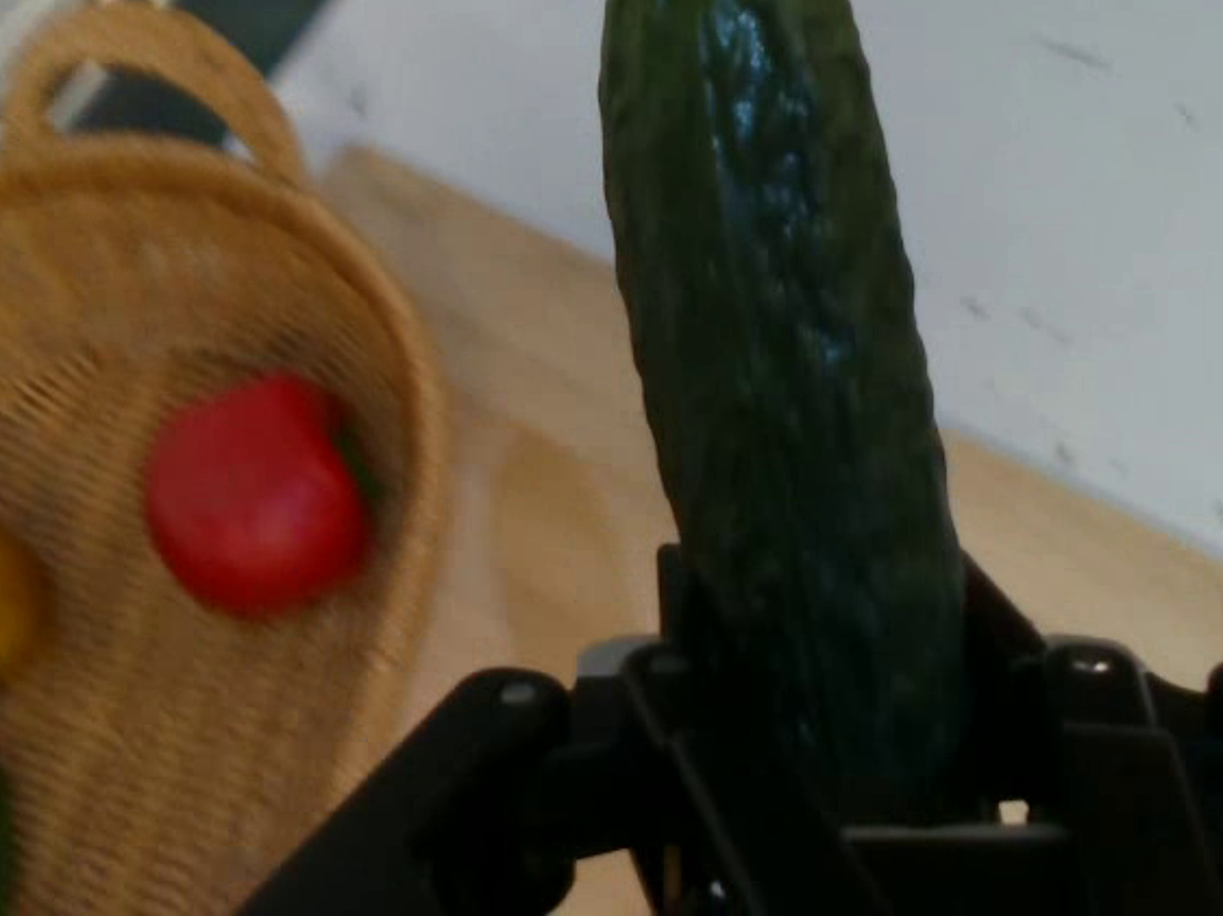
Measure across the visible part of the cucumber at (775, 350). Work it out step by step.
Actual size ≈ 3.1 cm
Edge pixels: (642, 378), (915, 322)
Size in the image = √((915 − 642)² + (378 − 322)²) = 279 px
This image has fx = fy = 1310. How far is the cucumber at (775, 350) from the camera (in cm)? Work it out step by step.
Depth = focal length × actual size / size in the image = 1310 × 3.1 / 279 = 14.6 cm
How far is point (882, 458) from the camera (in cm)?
14.1
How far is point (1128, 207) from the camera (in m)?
0.488
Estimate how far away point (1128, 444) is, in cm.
44.8
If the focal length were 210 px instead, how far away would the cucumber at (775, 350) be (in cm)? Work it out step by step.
Depth = focal length × actual size / size in the image = 210 × 3.1 / 279 = 2.3 cm
